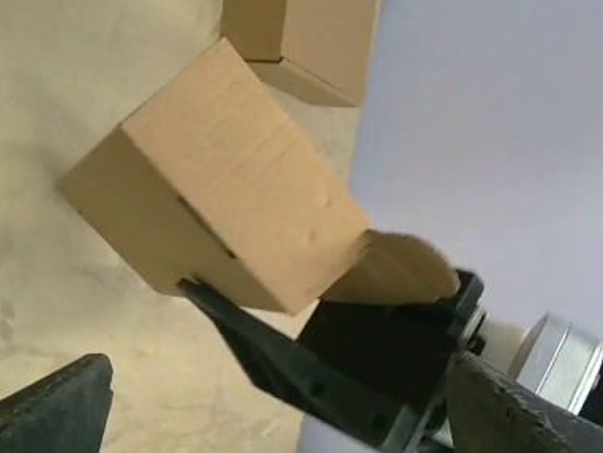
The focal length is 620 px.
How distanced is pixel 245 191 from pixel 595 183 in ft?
2.093

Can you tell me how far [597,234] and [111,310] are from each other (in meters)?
0.569

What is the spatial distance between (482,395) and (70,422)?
0.081 m

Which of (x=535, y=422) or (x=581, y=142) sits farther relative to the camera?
(x=581, y=142)

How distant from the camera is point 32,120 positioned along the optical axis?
1.208ft

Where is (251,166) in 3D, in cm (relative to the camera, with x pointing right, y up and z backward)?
(-1.8, 2.1, -22.2)

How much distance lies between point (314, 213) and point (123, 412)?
1.043 ft

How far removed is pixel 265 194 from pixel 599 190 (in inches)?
24.80

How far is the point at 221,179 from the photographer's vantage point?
217 mm

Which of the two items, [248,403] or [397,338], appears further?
[248,403]

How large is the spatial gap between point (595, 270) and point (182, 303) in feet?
1.622

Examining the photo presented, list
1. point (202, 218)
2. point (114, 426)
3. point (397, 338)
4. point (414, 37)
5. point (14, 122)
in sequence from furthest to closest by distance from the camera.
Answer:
point (414, 37) → point (114, 426) → point (14, 122) → point (397, 338) → point (202, 218)

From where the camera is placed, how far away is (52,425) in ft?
0.362

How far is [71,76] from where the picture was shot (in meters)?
0.391

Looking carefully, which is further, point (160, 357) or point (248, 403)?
point (248, 403)

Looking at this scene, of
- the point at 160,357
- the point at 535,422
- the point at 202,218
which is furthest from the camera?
the point at 160,357

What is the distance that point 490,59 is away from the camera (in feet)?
2.661

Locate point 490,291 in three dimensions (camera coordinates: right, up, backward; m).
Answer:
(0.239, -0.082, -0.769)

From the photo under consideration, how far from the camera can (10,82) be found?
0.352 m

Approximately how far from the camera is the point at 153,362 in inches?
19.75

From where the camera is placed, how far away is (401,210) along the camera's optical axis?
829 millimetres

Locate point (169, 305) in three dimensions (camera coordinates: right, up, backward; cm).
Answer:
(-10.9, -6.6, -50.9)

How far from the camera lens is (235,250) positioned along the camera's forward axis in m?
0.220
